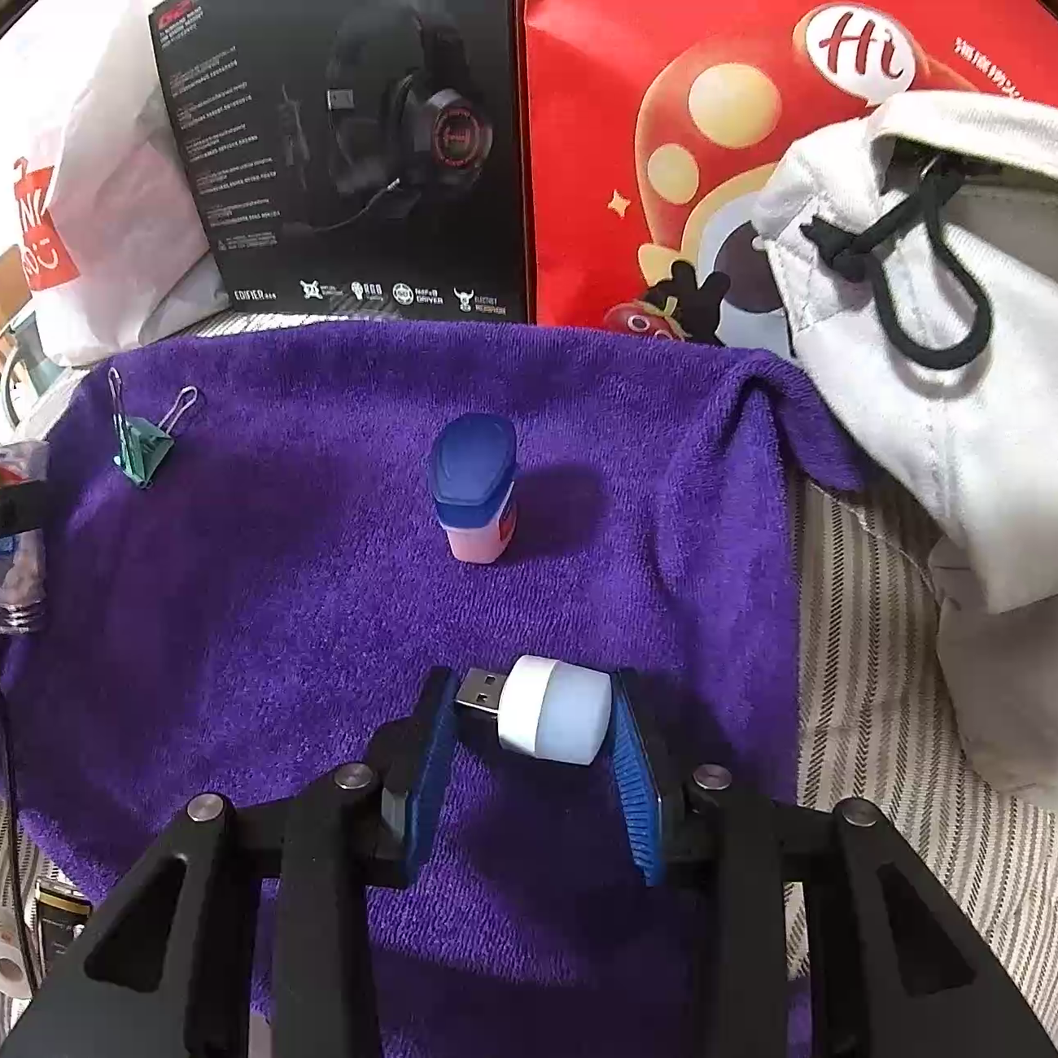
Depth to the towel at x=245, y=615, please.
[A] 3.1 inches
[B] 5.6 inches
B
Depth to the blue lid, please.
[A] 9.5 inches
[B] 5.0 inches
B
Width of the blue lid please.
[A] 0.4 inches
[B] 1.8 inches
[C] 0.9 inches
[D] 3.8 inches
C
